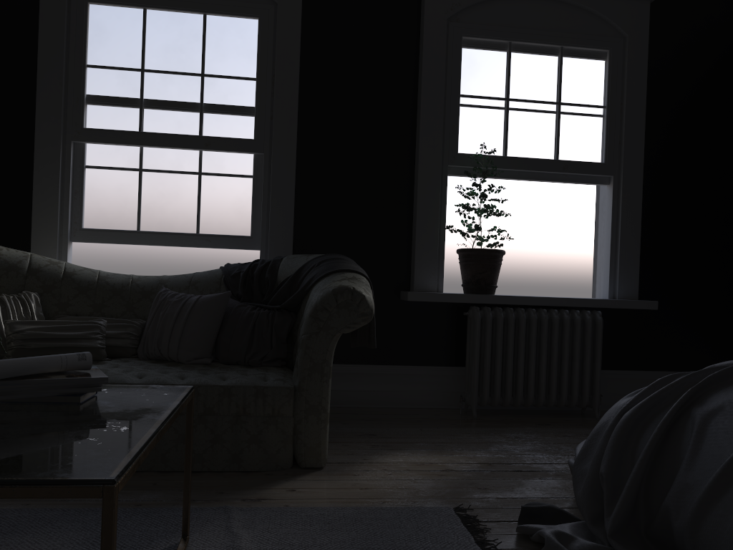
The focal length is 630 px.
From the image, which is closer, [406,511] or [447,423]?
[406,511]

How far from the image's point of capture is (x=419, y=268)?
4.86 metres

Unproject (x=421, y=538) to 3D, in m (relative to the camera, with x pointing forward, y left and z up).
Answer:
(2.39, -0.21, -0.94)

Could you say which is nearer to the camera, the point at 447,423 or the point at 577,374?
the point at 447,423

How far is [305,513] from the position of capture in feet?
8.54

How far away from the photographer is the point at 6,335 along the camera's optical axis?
352 cm

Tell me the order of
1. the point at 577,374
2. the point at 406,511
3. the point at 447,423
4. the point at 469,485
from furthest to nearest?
the point at 577,374 > the point at 447,423 > the point at 469,485 > the point at 406,511

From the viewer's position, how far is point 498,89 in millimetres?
4992

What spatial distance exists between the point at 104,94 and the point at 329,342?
2759mm

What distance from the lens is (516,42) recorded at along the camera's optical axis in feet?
16.4

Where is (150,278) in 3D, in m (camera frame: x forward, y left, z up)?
(4.21, 1.43, 0.06)

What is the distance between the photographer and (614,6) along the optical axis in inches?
199

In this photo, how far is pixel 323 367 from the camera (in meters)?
3.23

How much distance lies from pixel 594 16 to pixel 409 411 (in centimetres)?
346

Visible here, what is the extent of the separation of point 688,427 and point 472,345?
99.0 inches

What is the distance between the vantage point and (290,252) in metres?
4.74

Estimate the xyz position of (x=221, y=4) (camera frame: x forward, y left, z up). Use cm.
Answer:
(468, 107, 209)

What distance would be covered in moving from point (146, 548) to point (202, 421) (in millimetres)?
994

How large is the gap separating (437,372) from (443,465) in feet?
5.41

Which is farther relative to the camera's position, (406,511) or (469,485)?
(469,485)

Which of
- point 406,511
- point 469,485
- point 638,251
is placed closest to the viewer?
point 406,511

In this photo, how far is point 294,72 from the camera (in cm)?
473

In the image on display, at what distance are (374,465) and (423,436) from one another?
0.76 meters
